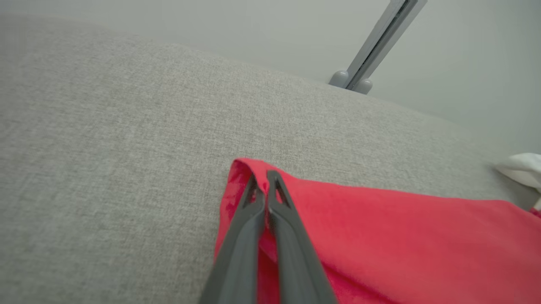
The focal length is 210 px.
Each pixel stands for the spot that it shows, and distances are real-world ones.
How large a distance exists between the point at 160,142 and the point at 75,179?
0.143 feet

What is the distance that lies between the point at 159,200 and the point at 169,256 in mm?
28

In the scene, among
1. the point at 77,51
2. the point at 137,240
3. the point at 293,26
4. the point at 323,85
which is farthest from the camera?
the point at 293,26

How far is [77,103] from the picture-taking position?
0.12 metres

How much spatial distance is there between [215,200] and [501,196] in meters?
0.27

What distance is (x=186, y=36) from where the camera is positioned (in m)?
0.47

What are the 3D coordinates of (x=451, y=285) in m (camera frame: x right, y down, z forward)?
(0.101, 0.070, 0.110)

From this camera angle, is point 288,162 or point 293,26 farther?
point 293,26

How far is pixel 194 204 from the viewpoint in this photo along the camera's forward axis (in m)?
0.10

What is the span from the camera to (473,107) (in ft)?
1.95

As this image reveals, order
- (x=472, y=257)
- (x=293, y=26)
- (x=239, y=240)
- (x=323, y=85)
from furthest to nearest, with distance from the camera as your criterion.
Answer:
(x=293, y=26), (x=323, y=85), (x=472, y=257), (x=239, y=240)

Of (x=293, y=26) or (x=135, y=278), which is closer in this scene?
(x=135, y=278)

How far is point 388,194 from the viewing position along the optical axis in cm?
13.7

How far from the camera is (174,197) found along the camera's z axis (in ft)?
0.34

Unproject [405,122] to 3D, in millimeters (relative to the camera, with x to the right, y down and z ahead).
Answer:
(152, -44, 230)

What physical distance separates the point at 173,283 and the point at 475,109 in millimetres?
865

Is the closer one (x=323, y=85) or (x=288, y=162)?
(x=288, y=162)

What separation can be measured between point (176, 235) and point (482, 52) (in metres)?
0.73

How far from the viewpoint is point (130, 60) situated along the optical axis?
163mm

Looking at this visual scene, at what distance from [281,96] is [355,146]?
0.08 metres

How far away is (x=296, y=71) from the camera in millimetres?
538

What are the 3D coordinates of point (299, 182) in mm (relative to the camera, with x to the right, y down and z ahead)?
(17, 14, 131)

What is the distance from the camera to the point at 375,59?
51.0 cm
